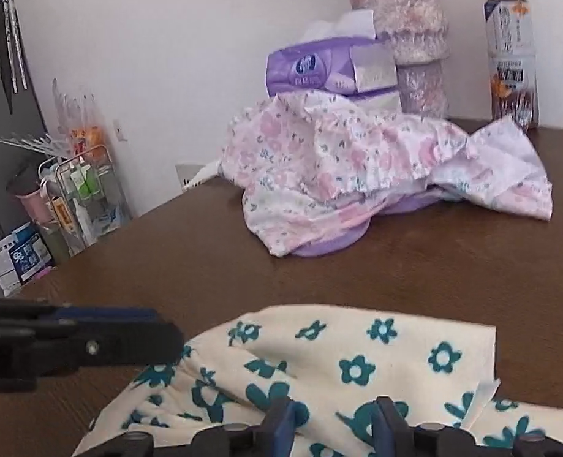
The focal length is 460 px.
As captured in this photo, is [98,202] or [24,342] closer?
[24,342]

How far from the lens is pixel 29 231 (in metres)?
2.43

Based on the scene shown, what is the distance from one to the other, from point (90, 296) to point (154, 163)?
1.26 m

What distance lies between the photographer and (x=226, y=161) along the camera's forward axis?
528 mm

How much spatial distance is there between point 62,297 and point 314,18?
0.66 meters

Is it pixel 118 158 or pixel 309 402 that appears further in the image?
pixel 118 158

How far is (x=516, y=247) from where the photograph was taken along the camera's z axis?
297mm

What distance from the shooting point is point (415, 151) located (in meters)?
0.35

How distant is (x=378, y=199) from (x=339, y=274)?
81mm

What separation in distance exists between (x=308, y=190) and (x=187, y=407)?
0.839 ft

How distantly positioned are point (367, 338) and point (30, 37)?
2.72 meters

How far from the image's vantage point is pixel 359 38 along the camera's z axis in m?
0.51

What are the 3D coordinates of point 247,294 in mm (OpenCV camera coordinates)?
(-25, 47, 325)

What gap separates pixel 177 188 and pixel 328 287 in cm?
128.9

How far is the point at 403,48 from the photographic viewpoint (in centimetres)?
55.8

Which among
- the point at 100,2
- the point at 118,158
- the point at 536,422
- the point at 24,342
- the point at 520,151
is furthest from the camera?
the point at 118,158

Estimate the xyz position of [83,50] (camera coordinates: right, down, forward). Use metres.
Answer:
(-0.824, -0.751, 1.666)

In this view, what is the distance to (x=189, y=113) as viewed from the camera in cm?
127.0

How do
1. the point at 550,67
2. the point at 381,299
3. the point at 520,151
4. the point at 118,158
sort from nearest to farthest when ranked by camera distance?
the point at 381,299 < the point at 520,151 < the point at 550,67 < the point at 118,158

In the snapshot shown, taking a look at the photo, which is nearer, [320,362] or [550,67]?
[320,362]

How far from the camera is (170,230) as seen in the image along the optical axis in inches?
18.97

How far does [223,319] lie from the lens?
30.4 centimetres

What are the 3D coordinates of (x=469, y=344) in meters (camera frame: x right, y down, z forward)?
(0.079, 0.048, 0.176)
